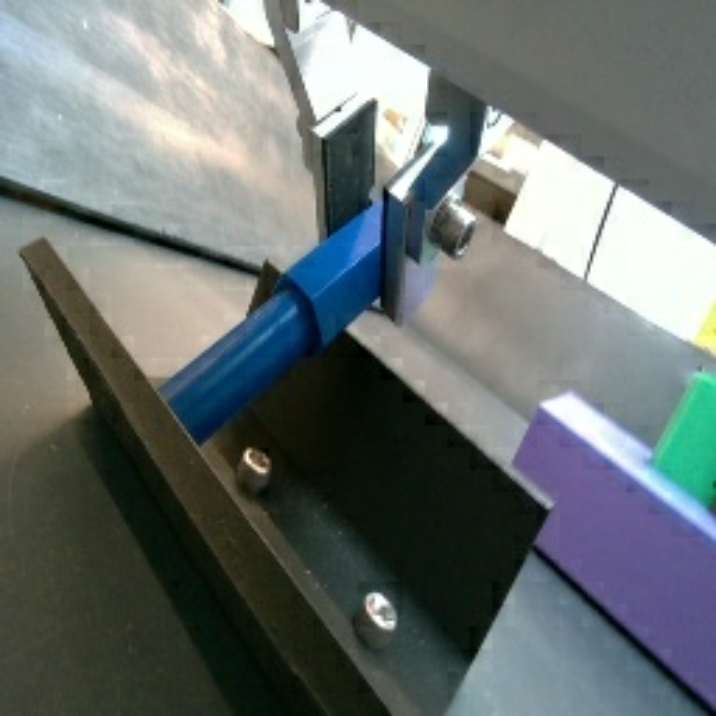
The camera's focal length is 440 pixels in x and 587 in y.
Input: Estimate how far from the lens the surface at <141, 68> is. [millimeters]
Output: Approximately 312 millimeters
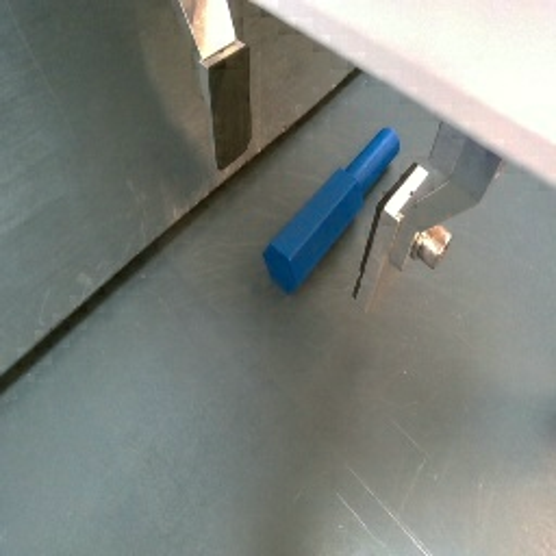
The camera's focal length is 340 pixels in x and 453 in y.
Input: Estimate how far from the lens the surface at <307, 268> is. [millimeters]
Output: Approximately 159 millimeters
